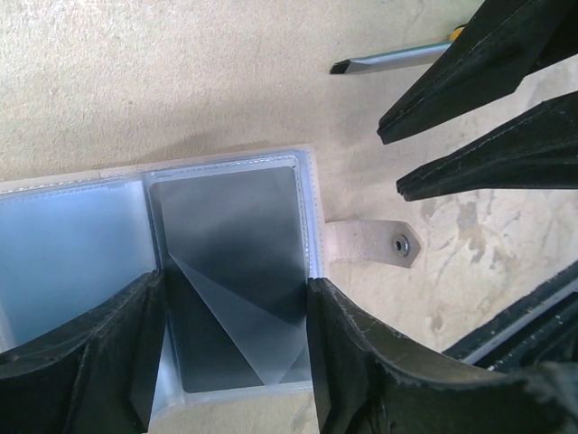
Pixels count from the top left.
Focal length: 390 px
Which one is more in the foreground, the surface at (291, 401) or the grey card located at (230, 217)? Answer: grey card located at (230, 217)
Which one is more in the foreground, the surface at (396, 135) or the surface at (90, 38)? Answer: surface at (90, 38)
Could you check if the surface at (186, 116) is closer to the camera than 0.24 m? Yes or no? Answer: Yes.
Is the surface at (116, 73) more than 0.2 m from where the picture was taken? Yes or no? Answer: No.
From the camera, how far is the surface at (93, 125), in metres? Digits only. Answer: 0.136
